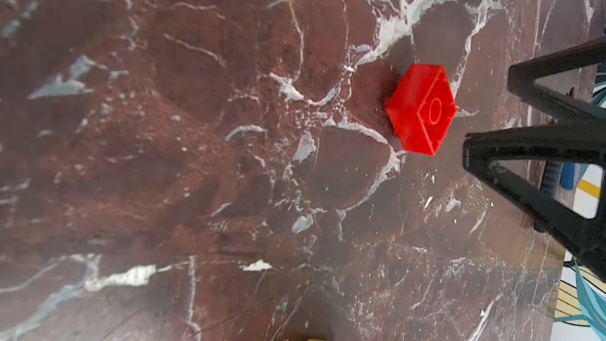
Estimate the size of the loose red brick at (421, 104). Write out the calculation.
True span ≈ 4.4 cm
Edges: (401, 146), (441, 66)
Span in pixels = sqrt((441 - 401)^2 + (146 - 66)^2) = 89 px
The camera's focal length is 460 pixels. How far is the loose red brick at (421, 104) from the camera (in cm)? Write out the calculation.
Distance from the camera = focal length * true span / span in pixels = 460 * 4.4 / 89 = 22.7 cm
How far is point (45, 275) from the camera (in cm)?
12.1
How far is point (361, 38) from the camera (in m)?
0.214
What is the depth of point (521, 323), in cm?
55.8
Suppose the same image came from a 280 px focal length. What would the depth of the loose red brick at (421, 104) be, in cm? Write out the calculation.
Distance from the camera = focal length * true span / span in pixels = 280 * 4.4 / 89 = 13.8 cm
